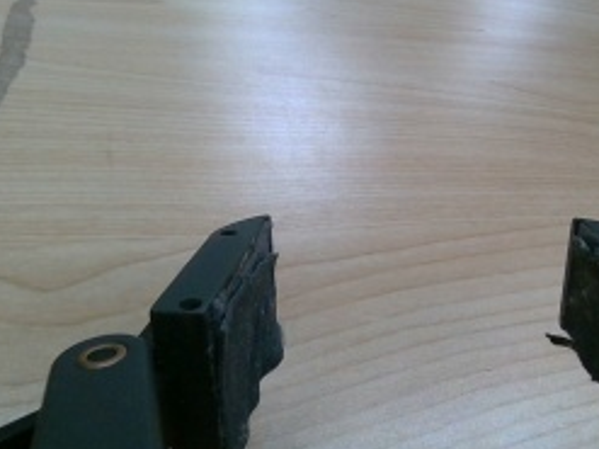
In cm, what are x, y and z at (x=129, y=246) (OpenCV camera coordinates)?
(-4.4, 0.6, 14.6)

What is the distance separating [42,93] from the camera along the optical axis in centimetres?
18.6

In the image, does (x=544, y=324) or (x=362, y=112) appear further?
(x=362, y=112)

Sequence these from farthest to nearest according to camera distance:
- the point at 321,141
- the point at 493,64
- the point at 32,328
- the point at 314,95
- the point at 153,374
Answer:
the point at 493,64, the point at 314,95, the point at 321,141, the point at 32,328, the point at 153,374

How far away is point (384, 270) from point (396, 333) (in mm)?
22

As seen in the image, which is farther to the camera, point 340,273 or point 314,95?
point 314,95

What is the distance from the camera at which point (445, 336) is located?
0.461 ft

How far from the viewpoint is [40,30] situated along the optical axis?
0.213 metres

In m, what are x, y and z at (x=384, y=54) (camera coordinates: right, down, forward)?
(0.041, -0.081, 0.253)

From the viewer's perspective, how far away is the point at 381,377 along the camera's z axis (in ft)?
0.421

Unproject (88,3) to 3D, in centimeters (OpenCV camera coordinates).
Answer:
(-8.6, -9.1, 23.4)

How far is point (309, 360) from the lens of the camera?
0.424 ft

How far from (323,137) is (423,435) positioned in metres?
0.115

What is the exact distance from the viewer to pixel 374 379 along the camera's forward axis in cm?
12.8

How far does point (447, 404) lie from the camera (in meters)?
0.126

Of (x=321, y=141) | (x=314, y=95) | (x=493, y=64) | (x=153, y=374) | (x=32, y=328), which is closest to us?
(x=153, y=374)

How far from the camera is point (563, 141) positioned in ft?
0.742

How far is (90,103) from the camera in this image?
7.35 inches

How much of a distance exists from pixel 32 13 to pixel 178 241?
0.430 feet

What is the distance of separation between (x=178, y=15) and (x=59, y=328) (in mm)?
163

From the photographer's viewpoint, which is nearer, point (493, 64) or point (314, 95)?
point (314, 95)

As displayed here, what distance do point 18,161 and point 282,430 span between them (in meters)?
0.109

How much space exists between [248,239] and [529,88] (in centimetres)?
22.1
